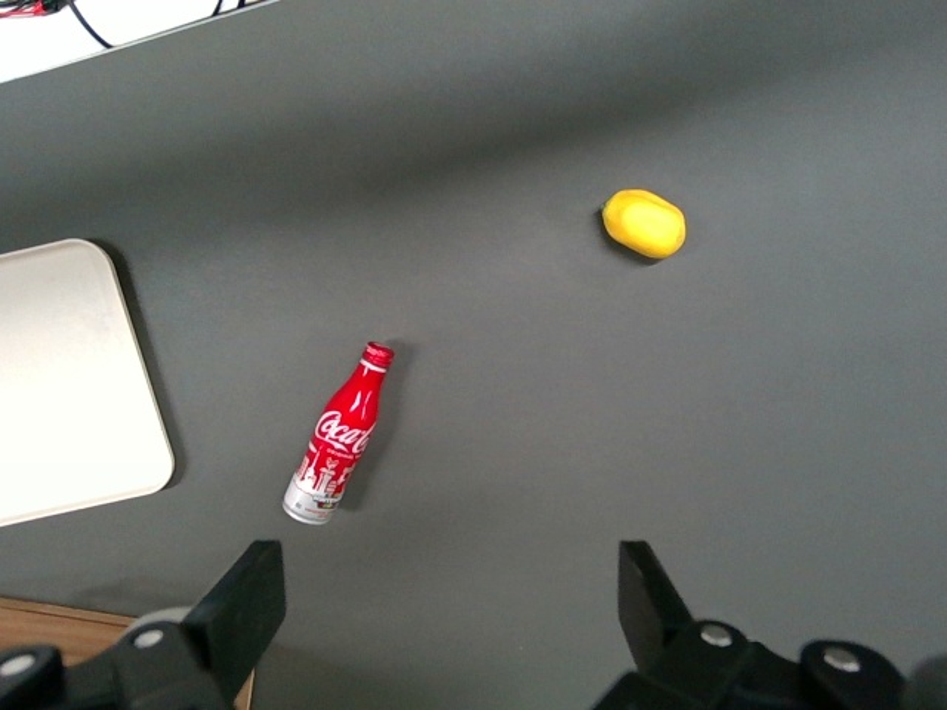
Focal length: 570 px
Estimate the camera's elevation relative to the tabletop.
57.6 centimeters

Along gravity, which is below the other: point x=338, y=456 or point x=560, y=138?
point x=560, y=138

